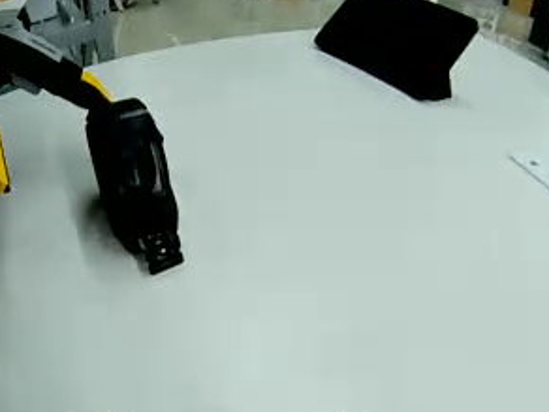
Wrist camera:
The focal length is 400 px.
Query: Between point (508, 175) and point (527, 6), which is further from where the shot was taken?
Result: point (527, 6)
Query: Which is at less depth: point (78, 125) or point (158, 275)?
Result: point (158, 275)
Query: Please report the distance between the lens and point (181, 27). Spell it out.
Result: two hundred ninety-six centimetres
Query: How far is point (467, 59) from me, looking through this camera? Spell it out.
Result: seventy-one centimetres
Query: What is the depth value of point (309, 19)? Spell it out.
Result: three hundred twenty-three centimetres
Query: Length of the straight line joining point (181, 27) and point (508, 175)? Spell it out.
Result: three hundred eleven centimetres
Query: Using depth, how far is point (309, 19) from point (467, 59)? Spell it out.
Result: two hundred eighty-five centimetres
